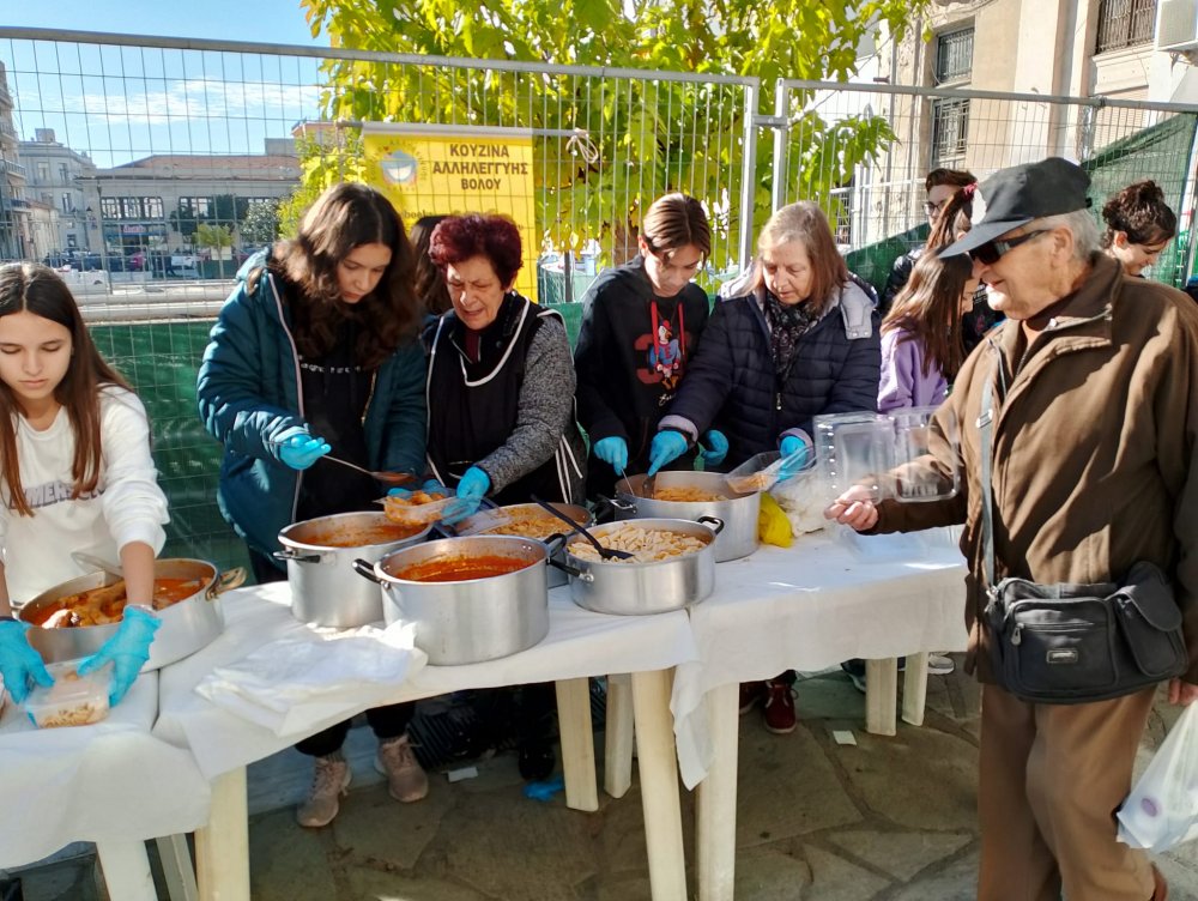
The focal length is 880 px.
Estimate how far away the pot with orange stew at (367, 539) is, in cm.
189.6
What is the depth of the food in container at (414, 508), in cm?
207.8
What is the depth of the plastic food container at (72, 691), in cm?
155.9
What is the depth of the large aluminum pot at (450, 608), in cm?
174.3
